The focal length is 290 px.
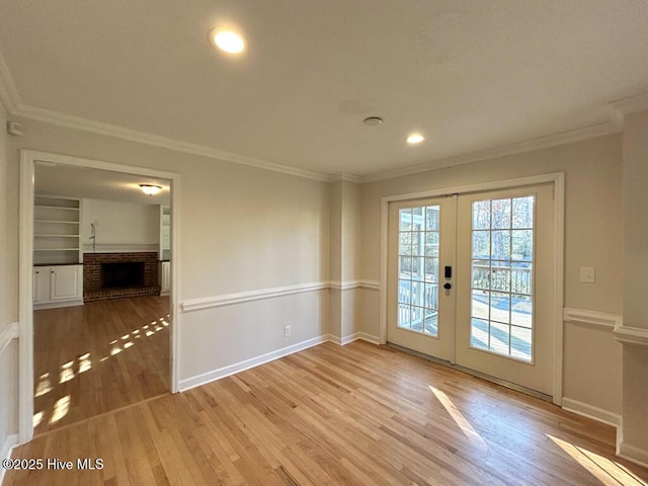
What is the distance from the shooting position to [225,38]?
134 centimetres

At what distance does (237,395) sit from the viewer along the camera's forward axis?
8.96 feet

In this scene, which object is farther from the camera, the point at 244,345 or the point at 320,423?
the point at 244,345

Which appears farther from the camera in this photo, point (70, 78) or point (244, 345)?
point (244, 345)

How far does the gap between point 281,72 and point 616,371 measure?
327 centimetres

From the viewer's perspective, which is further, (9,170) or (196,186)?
(196,186)

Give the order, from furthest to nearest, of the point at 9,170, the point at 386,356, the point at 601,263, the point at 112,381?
the point at 386,356 > the point at 112,381 > the point at 601,263 > the point at 9,170

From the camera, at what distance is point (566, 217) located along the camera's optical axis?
2.54 m

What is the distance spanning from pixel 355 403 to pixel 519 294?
6.23ft

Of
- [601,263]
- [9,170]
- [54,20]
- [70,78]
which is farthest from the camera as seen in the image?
[601,263]

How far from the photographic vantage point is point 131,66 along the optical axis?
1556mm

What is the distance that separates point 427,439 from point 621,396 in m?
1.58

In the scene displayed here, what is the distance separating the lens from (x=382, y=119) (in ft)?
7.29

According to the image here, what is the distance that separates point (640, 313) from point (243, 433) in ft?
9.47

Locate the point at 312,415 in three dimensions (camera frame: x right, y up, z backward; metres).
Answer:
(-0.10, -1.44, -2.42)

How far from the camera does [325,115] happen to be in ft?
7.08

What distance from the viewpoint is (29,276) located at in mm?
2121

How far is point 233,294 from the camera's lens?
318 centimetres

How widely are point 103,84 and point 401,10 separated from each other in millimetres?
1728

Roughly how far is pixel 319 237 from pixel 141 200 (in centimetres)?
529

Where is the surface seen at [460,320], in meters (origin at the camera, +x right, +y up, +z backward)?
(1.54, -0.87, -3.28)

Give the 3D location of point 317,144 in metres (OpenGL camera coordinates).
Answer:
(-0.06, 0.95, -2.80)

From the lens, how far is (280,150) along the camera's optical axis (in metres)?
2.99
